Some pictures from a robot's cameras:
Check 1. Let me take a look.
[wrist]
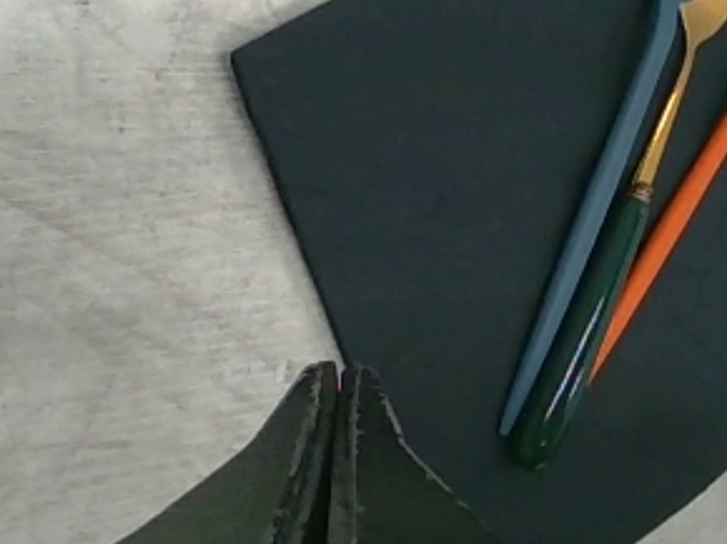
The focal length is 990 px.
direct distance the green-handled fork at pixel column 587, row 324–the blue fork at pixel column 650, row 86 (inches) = 2.7
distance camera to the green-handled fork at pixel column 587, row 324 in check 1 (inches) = 10.9
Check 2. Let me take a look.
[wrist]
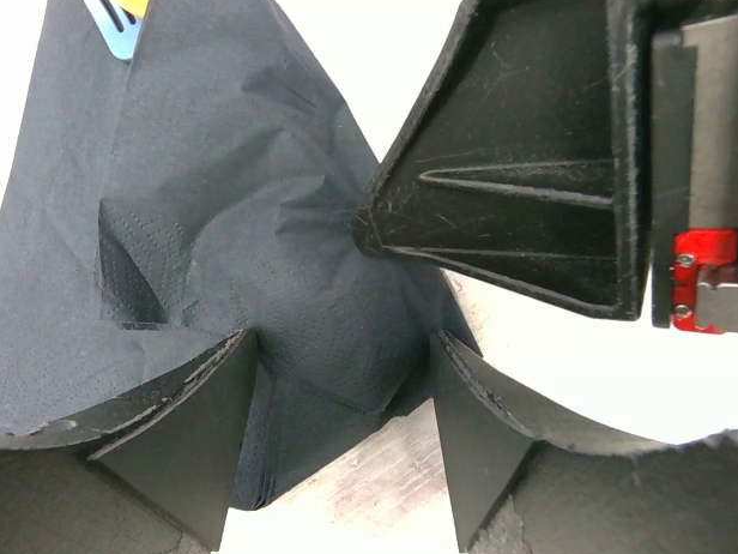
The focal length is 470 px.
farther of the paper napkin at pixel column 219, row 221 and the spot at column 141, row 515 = paper napkin at pixel column 219, row 221
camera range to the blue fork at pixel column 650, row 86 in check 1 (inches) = 10.8
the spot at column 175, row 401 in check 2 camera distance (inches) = 3.5
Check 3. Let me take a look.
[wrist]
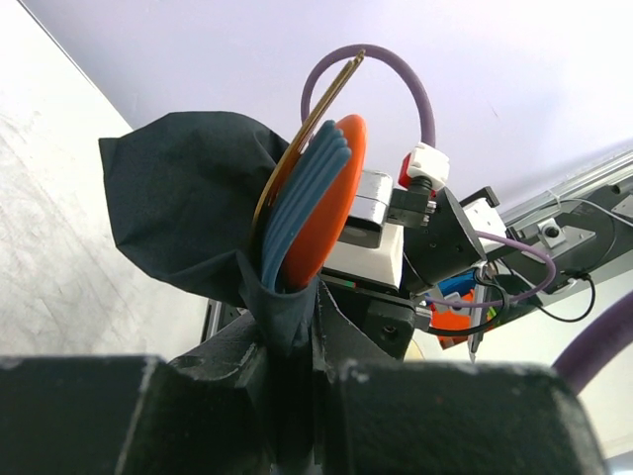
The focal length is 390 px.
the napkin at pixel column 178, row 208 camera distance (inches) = 3.9
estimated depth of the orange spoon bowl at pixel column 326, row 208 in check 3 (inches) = 3.3
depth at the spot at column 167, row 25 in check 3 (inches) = 23.5
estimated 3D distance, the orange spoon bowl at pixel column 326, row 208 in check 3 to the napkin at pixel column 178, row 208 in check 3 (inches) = 1.6
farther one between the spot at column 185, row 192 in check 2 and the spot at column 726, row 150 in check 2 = spot at column 185, row 192 in check 2
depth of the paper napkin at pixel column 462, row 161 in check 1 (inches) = 10.1
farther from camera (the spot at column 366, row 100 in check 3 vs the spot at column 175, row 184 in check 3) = spot at column 366, row 100 in check 3
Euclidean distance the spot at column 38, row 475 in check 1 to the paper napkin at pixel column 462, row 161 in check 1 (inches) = 5.0
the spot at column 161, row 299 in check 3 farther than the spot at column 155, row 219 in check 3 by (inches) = 15.2
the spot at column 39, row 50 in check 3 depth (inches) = 19.7
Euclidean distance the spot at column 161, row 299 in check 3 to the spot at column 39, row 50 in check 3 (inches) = 14.2
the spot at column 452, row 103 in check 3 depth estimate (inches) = 27.5
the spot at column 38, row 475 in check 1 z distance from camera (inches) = 8.4
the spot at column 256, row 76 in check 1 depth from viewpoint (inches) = 8.7
